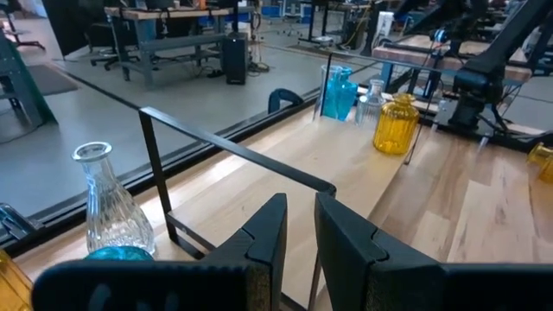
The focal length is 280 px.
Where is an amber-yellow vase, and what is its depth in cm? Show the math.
Pixel: (398, 121)
Edges: (389, 154), (405, 93)
Size in pixels = sqrt((405 - 389)^2 + (154 - 93)^2) = 63 px
Physical size ≈ 10.2 cm
Distance from the camera = focal length * physical size / size in pixels = 280 * 10.2 / 63 = 45.3 cm
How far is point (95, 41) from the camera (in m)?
4.418
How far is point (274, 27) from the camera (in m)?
6.576
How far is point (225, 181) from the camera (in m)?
0.396
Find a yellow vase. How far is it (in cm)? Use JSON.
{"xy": [15, 285], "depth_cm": 23.3}
